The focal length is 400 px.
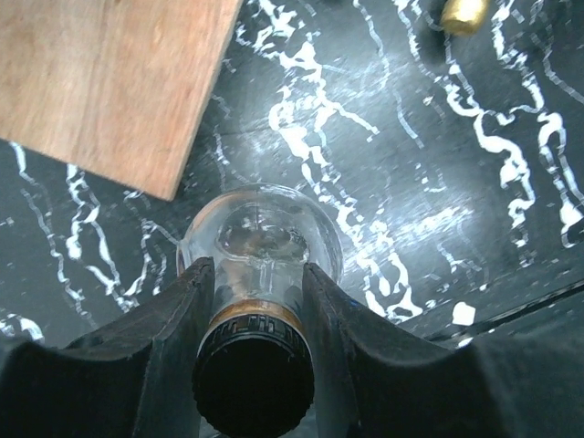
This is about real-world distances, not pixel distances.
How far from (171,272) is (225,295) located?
0.755ft

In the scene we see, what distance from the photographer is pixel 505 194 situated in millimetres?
342

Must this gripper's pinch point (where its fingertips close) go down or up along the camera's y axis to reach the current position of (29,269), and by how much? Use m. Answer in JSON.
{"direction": "down", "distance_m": 0.027}

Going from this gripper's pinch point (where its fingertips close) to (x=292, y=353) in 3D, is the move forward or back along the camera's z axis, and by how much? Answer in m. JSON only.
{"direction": "back", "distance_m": 0.046}

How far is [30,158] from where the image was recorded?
0.334 m

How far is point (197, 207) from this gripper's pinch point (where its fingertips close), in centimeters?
20.5

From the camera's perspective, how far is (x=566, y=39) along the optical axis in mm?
332

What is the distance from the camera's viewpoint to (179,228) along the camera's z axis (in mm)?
341

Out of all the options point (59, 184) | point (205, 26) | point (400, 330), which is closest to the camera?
point (400, 330)

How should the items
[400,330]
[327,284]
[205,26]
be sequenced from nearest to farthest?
[400,330] → [327,284] → [205,26]

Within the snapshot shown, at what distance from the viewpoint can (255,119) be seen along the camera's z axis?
0.334m

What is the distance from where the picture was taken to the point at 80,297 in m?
0.345

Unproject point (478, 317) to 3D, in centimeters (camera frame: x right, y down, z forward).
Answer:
(16.3, 8.6, 35.5)

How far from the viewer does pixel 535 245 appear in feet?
1.136

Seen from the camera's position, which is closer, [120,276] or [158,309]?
[158,309]

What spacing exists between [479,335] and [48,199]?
40.2cm

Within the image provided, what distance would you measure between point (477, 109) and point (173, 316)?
0.326 meters

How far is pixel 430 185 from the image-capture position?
0.341 m

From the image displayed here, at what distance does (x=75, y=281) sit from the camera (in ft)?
1.129

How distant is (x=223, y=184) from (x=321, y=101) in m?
0.109

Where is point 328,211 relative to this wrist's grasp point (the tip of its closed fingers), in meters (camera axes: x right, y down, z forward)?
(0.044, -0.026, 0.193)

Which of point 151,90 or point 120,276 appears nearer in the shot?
point 151,90

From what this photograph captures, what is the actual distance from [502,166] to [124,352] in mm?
350

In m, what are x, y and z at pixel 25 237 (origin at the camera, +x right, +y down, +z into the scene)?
(-0.243, 0.017, 0.340)

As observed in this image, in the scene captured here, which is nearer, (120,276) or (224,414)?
(224,414)

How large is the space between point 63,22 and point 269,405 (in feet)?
1.153

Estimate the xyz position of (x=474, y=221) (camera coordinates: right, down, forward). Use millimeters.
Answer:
(154, 2, 344)
